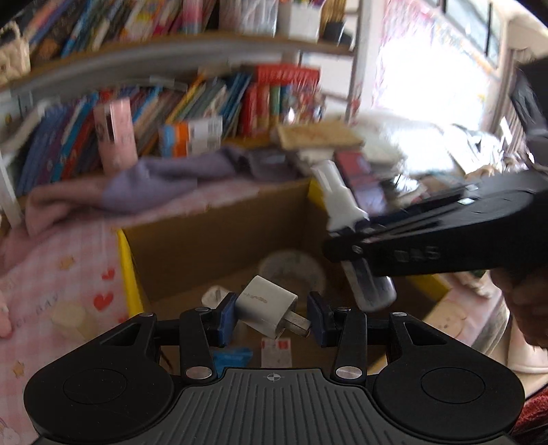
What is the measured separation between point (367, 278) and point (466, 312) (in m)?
0.306

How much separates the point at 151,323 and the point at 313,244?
0.913ft

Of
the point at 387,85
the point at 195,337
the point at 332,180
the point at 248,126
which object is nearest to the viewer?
the point at 195,337

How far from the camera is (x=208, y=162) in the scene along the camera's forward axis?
50.5 cm

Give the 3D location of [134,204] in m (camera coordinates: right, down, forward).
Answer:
(-0.256, -0.057, 0.413)

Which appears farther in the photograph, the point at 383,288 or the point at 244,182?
the point at 244,182

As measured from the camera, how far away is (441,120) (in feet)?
4.711

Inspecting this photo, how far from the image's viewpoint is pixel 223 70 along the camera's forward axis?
559 millimetres

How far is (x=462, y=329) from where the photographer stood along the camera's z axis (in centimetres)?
27.7

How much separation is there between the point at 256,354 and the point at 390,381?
22.3 cm

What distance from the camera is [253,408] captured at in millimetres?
48

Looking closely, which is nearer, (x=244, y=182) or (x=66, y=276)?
(x=66, y=276)

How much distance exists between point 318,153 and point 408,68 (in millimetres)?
1128

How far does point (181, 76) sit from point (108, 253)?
48.6 centimetres

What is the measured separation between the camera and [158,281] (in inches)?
10.89

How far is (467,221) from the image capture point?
0.076 metres

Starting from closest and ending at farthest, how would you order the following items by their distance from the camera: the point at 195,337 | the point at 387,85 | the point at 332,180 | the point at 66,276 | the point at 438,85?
the point at 195,337 → the point at 332,180 → the point at 66,276 → the point at 387,85 → the point at 438,85

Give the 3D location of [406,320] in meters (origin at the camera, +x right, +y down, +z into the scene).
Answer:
(0.050, 0.032, 0.086)

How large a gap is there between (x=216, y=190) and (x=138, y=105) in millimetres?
277

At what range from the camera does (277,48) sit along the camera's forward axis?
0.548 metres

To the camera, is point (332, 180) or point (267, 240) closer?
point (332, 180)

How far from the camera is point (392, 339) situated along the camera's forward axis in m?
0.080

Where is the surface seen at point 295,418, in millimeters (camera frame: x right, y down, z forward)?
(4, 39, 45)
